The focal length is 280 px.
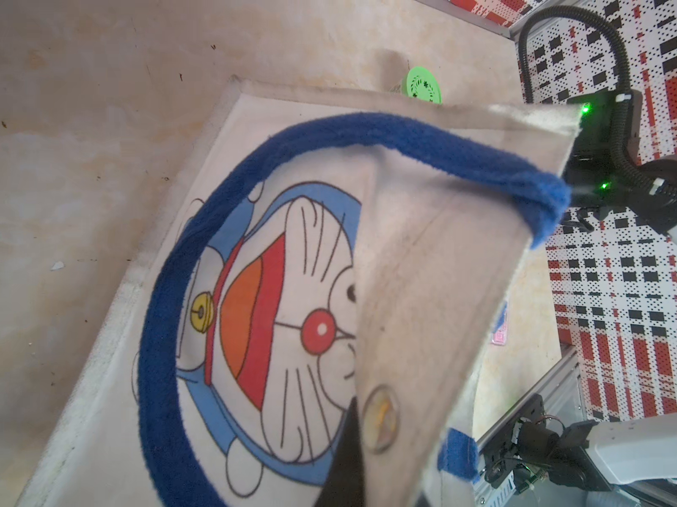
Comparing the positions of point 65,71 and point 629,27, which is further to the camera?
point 629,27

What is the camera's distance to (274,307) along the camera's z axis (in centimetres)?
13.2

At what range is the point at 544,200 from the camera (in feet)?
0.222

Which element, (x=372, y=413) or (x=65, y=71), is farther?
(x=65, y=71)

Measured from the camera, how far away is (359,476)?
62mm

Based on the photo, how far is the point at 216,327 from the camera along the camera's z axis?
0.498 feet

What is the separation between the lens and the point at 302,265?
0.129 m

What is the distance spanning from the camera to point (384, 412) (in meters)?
0.074

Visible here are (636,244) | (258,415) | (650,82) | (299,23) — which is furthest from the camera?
(636,244)

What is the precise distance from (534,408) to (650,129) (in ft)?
1.858

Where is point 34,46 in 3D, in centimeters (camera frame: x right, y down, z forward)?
(-23.6, -15.3, 24.7)

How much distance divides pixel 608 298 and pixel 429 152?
31.24 inches

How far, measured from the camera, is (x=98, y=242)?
259 millimetres

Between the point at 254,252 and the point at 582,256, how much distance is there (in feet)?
2.593

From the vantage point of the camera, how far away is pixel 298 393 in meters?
0.113

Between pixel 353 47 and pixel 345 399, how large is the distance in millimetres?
433

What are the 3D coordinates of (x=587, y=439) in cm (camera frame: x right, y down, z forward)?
(36.1, 25.2, 37.6)

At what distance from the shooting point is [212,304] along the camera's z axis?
159mm

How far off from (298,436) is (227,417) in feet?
0.136

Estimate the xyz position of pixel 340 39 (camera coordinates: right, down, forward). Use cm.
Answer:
(0.5, -27.3, 38.4)

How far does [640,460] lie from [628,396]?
1.370ft

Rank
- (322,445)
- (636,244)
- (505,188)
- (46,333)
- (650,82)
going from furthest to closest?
(636,244) → (650,82) → (46,333) → (322,445) → (505,188)

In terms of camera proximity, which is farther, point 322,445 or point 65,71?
point 65,71
